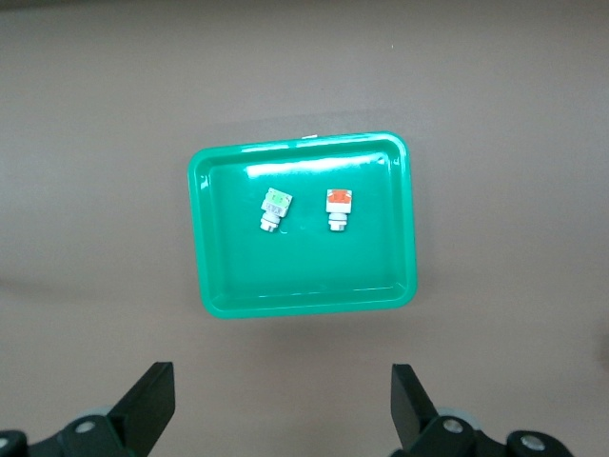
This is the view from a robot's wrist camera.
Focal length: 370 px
How far away is the green tray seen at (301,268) from the hand's fingertips? (in centimetres) Format: JSON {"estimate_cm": 42.3}
